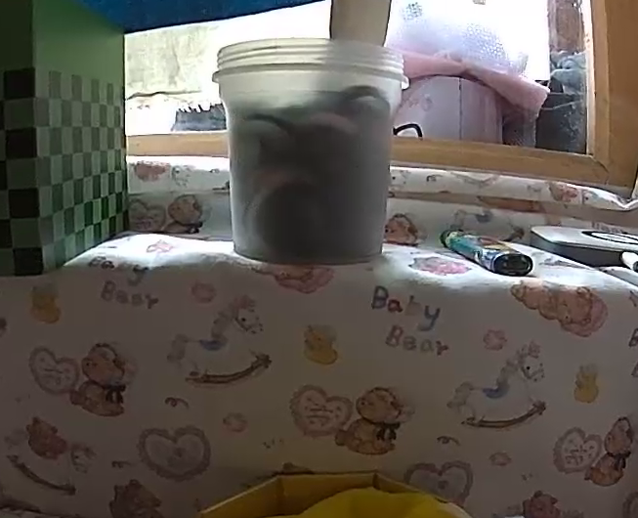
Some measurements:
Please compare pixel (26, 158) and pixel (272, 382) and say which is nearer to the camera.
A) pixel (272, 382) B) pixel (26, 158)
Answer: B)
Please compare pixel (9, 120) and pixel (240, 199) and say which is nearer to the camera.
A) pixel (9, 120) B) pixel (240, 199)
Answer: A)
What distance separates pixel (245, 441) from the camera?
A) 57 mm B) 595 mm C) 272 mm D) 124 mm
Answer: C)
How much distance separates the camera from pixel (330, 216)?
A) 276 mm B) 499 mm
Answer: A)
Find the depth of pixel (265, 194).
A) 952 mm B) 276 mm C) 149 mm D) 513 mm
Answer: B)
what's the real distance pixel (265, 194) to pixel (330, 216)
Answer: 32 mm
